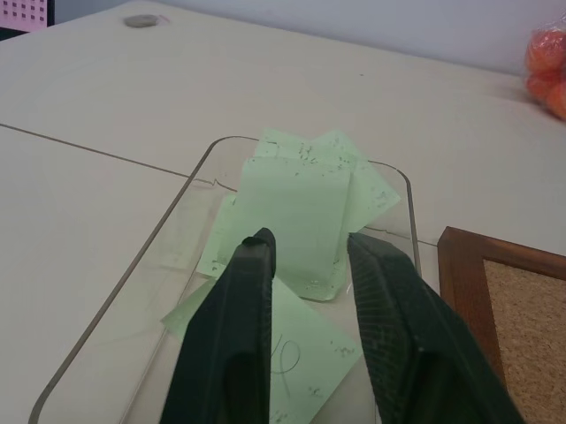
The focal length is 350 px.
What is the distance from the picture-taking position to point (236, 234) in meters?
0.180

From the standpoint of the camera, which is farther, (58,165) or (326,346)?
(58,165)

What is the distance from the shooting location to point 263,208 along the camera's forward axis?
17.9 cm

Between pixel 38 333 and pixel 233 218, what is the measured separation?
0.326ft

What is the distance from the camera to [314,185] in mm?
180

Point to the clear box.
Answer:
(118,325)

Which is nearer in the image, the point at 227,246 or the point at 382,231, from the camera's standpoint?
the point at 227,246

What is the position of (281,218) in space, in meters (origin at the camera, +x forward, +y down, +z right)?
(0.177, 0.002, -0.001)

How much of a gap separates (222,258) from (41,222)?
0.111m

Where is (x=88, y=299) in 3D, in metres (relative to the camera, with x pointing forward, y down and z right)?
(0.164, 0.041, -0.092)

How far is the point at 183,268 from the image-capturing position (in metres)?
0.184

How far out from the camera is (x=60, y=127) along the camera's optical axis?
273mm

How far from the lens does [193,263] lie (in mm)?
187

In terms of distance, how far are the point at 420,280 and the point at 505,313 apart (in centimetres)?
14.3

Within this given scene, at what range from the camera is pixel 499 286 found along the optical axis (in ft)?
0.625

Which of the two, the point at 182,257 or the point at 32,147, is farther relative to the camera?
the point at 32,147

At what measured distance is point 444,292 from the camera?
0.184 m

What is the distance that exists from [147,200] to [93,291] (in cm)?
7.0
